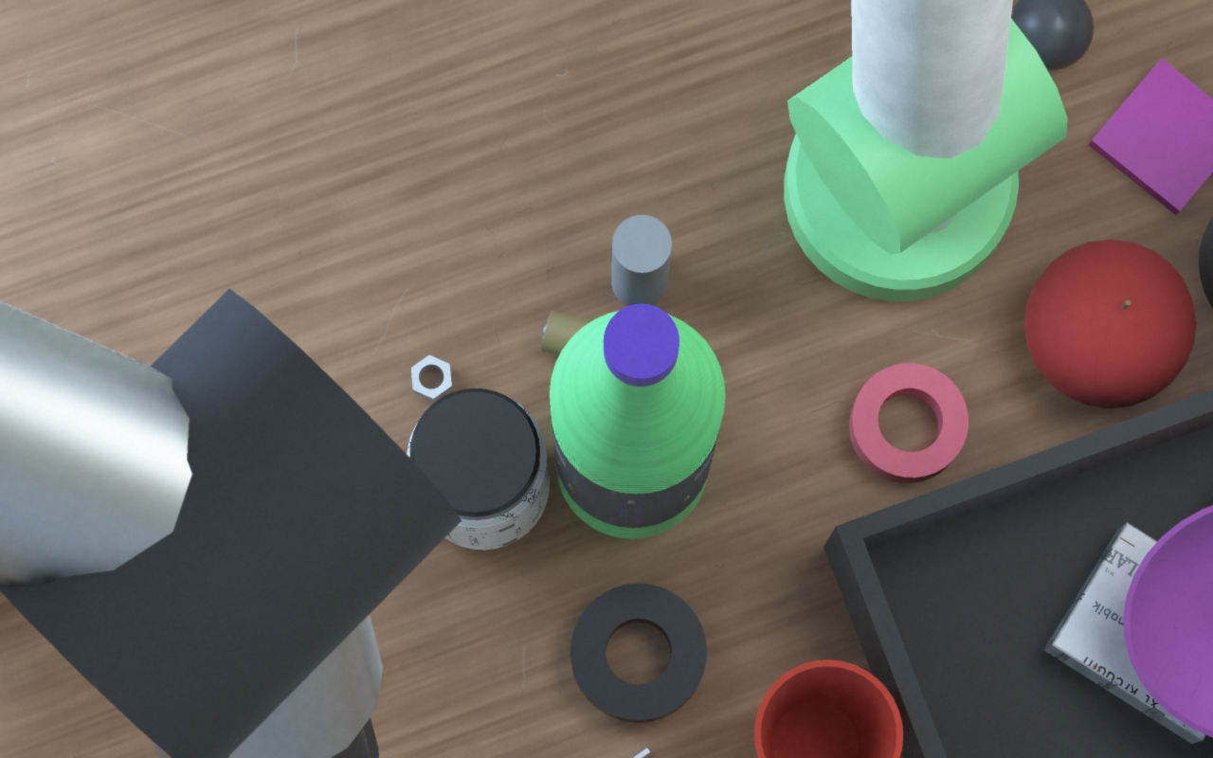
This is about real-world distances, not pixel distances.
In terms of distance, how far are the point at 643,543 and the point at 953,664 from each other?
16.3 centimetres

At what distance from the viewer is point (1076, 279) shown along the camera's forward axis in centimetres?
135.3

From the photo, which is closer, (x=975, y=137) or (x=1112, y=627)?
(x=975, y=137)

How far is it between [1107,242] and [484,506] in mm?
332

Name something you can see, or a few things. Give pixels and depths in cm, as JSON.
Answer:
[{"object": "cylinder", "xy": [641, 261], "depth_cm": 134.2}, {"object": "jar", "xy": [483, 465], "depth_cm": 129.9}]

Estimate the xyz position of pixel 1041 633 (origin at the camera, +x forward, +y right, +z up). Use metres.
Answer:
(1.387, 0.213, -0.125)

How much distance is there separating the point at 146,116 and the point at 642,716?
396 millimetres

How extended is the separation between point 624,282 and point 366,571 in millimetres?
584

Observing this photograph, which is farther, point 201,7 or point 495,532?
point 201,7

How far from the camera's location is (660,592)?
4.509 ft

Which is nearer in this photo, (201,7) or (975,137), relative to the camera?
(975,137)

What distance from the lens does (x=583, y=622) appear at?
137.1cm

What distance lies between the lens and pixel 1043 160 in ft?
4.709

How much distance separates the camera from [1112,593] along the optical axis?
1363mm

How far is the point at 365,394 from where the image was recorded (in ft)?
4.632

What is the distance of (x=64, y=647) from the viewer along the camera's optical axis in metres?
0.774

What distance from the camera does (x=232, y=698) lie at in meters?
0.794

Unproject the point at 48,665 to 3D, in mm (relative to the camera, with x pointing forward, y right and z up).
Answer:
(1386, -273, -140)
